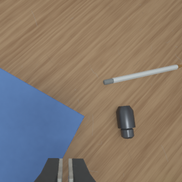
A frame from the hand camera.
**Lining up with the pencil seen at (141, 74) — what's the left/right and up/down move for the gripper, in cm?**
right: 11.1, then up: 7.3

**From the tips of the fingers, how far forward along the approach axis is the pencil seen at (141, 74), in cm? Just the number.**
14.2

